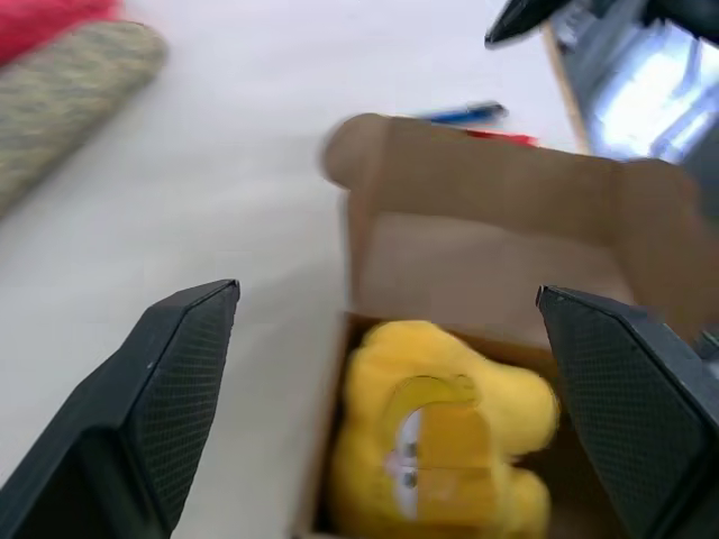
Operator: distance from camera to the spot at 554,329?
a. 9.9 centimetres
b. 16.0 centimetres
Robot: a.
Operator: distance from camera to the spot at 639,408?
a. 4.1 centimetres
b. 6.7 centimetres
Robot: b.
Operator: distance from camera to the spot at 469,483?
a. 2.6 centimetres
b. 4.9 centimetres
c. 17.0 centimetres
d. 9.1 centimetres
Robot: c.
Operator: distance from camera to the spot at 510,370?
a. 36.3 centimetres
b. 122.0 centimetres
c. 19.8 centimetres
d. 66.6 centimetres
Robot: c.
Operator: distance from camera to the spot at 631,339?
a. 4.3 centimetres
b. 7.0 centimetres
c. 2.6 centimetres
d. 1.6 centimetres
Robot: b.
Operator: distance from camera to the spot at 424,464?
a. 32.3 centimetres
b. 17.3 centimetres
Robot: b.
